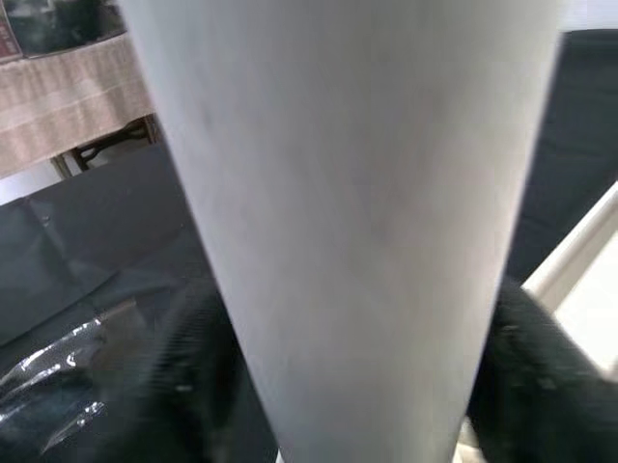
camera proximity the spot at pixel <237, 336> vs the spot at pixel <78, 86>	The spot at pixel <237, 336>
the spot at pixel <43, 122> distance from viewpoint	80.6 cm
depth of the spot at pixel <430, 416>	6.1 cm
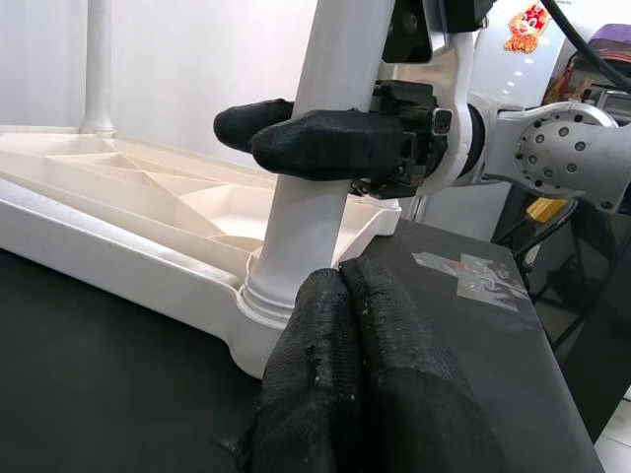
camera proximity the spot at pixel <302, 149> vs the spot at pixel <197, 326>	The spot at pixel <302, 149>
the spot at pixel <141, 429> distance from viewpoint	17.1 cm
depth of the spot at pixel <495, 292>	44.6 cm
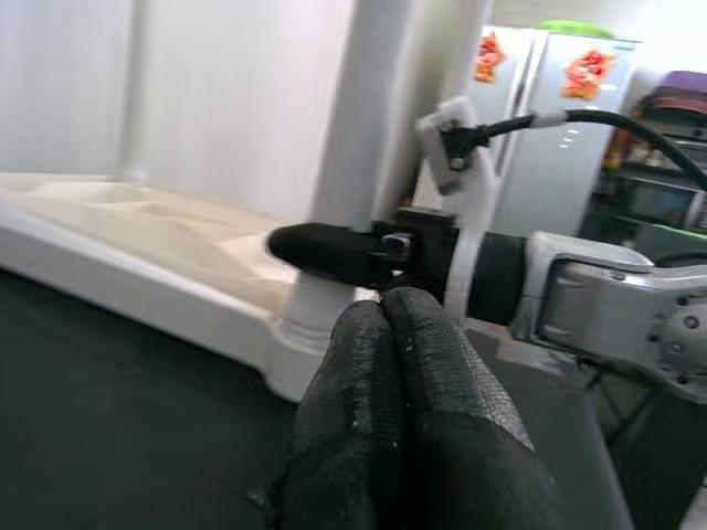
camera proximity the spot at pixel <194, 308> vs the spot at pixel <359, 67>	The spot at pixel <359, 67>
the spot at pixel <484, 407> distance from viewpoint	6.0 cm
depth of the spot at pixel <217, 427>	23.0 cm
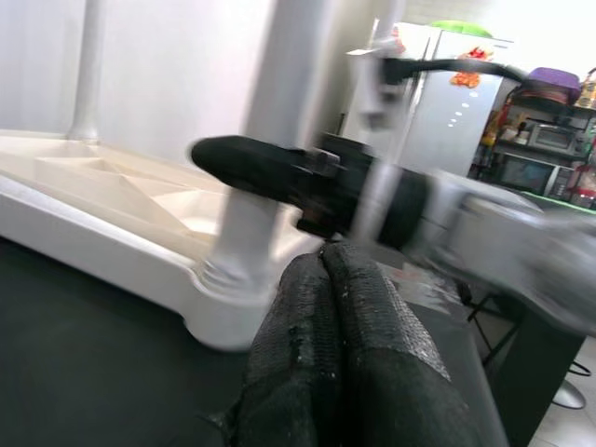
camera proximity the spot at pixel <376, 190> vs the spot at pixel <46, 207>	The spot at pixel <376, 190>
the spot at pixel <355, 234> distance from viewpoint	22.5 cm
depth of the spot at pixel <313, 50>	21.9 cm
